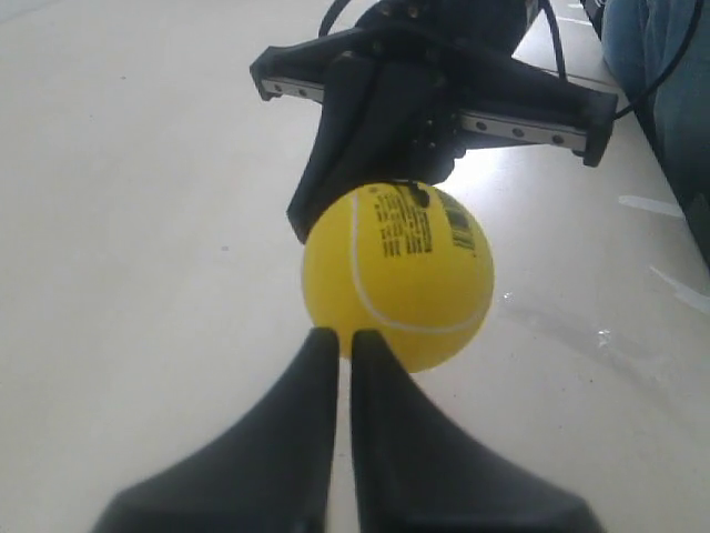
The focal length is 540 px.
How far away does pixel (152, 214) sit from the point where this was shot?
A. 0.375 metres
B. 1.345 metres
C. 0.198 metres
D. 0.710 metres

A

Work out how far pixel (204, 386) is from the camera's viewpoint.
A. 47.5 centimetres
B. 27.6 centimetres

B

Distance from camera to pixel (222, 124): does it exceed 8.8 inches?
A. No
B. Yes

B

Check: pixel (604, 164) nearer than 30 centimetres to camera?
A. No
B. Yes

A

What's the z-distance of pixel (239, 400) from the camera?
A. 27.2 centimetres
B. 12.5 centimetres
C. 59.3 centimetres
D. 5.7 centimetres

A

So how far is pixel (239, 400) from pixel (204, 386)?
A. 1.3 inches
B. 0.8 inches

B

